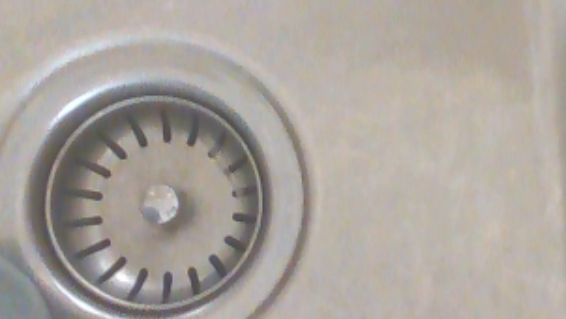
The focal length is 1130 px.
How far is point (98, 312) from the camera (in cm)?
41.7
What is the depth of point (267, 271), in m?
0.418
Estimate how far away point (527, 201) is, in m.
0.419
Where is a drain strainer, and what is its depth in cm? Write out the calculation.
Pixel: (145, 190)
Edge pixels: (35, 279), (275, 104)
Apparent size = sqrt((275 - 35)**2 + (279 - 104)**2) = 297 px
True size ~ 10.8 cm
Depth = focal length * true size / apparent size = 1130 * 10.8 / 297 = 41.1 cm
